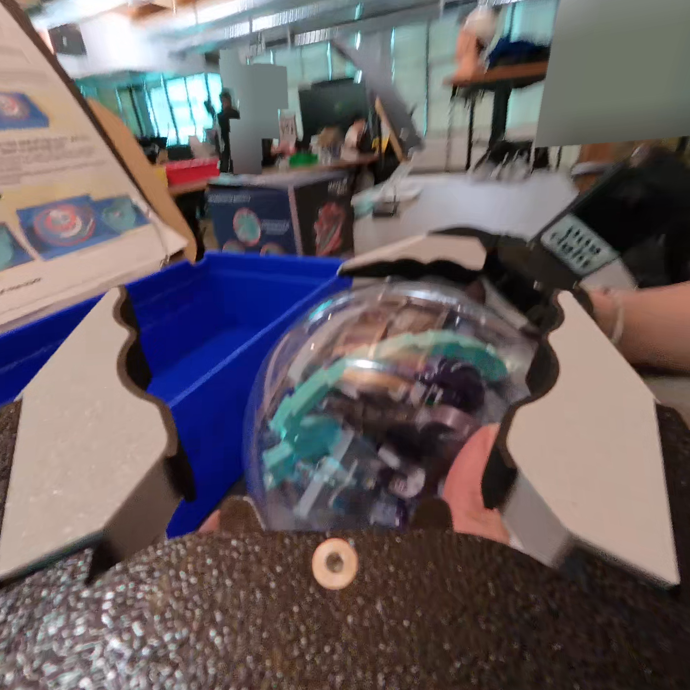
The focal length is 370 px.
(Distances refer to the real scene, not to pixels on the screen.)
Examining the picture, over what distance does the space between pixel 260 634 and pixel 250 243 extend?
568 mm

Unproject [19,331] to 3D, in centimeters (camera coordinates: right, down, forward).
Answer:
(-26.6, -1.3, 29.8)

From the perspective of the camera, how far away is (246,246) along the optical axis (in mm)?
569

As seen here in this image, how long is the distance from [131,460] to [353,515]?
0.098 metres

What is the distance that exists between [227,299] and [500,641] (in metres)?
0.475

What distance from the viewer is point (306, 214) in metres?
0.524

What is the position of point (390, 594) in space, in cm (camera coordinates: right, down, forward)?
(0.6, 3.1, 5.1)

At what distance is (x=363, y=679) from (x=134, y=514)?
1.65 inches

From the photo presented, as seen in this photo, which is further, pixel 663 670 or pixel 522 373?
pixel 522 373

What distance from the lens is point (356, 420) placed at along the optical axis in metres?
0.149

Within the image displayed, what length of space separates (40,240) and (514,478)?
0.439 metres

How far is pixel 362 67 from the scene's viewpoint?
1.141 metres

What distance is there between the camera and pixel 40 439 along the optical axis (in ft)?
0.235

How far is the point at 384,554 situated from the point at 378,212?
42.34 inches

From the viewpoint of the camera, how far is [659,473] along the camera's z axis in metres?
0.069

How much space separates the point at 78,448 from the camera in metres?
0.071

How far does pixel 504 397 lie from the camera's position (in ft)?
0.499

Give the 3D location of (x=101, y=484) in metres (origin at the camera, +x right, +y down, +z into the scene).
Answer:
(-0.042, 0.023, 0.065)

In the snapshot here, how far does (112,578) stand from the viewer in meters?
0.051
